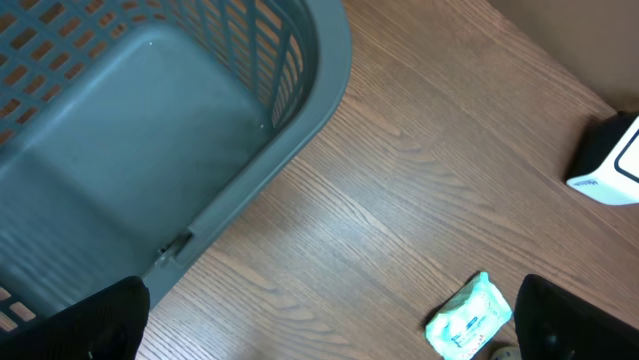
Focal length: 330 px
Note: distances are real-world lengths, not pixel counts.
The distance from the spot at (249, 97) to the spot at (188, 97) is 0.08 metres.
The distance from the spot at (3, 121) to the spot at (237, 88) is 0.26 metres.
The distance from the spot at (458, 65) to the spot at (199, 123) is 0.39 metres.
